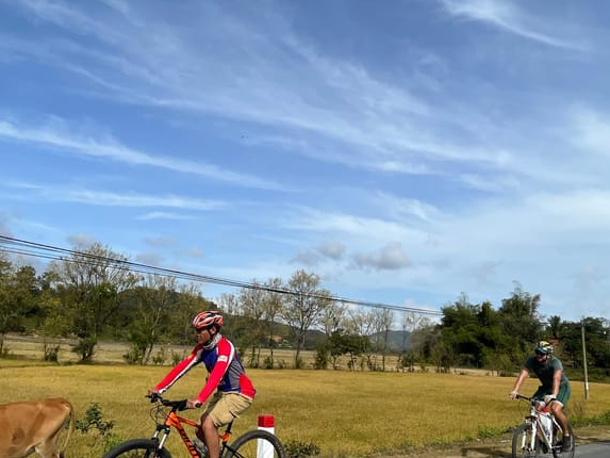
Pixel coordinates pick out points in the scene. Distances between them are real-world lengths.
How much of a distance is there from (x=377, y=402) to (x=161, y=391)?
955 inches

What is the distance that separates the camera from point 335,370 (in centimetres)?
7294

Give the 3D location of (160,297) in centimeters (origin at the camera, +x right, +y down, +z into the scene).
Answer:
(-1700, 812, 6690)

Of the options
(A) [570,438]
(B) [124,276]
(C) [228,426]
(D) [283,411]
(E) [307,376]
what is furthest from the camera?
(B) [124,276]

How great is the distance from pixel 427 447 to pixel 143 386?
24.0 metres

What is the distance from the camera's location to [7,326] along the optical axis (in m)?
59.3

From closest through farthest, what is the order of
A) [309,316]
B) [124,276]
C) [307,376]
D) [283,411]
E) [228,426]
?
[228,426]
[283,411]
[307,376]
[124,276]
[309,316]

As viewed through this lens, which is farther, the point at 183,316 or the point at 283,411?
the point at 183,316

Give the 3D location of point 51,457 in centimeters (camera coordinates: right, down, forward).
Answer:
(-275, 248, 611)

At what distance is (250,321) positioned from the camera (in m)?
72.8

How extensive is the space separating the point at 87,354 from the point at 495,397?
40.4 meters

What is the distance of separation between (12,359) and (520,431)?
178 ft

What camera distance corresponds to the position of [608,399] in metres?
36.7

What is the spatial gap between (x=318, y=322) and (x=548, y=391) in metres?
69.5

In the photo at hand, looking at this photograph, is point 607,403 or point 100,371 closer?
point 607,403

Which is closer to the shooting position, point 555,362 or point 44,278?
point 555,362

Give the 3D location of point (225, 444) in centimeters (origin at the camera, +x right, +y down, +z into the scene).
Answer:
(-82, 220, 581)

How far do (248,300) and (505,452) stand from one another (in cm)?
6297

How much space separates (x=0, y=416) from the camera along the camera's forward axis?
230 inches

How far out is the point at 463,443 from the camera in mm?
12400

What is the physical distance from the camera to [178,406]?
5301 mm

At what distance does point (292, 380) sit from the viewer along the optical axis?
4465 cm

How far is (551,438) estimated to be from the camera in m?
9.20
